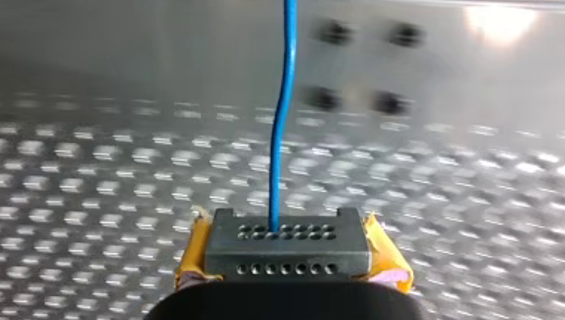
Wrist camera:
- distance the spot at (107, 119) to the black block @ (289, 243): 14.4 cm
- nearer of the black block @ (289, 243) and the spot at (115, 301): the black block @ (289, 243)
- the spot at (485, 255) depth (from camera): 23.1 cm
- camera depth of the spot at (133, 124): 21.8 cm
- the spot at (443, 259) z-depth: 23.4 cm
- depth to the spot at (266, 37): 19.7 cm
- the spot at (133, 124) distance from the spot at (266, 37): 7.8 cm
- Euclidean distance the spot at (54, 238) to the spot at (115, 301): 5.1 cm
